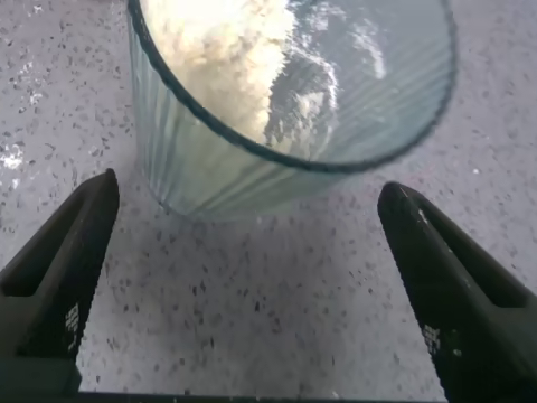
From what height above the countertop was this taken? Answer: 0.171 m.
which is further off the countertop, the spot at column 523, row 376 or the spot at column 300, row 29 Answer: The spot at column 523, row 376.
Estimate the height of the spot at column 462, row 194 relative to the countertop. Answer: 0.000 m.
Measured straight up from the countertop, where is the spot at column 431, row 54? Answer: 0.102 m.
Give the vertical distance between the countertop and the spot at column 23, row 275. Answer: 0.081 m.
